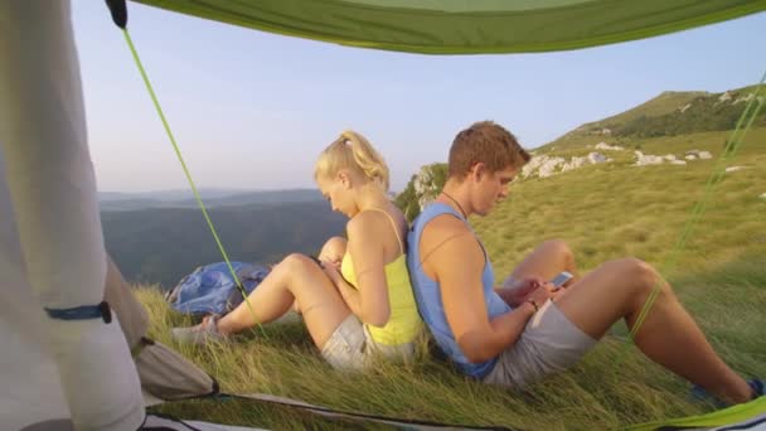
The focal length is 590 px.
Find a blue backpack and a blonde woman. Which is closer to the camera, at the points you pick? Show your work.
Blue backpack: pixel (214, 287), depth: about 263.1 cm
Blonde woman: pixel (348, 285), depth: about 193.4 cm
Depths: 193.4 < 263.1
Closer to the camera: blonde woman
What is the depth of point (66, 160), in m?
1.174
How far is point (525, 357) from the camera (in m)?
1.681
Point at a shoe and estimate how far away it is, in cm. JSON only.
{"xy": [200, 333], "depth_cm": 215.3}
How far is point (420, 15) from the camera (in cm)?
213.0
